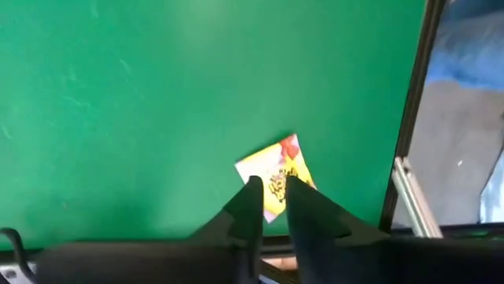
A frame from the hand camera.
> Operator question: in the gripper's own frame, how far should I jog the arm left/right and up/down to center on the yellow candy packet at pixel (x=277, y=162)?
right 1.6 cm, then down 6.3 cm
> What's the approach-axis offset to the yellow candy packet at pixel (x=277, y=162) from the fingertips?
16.9 cm
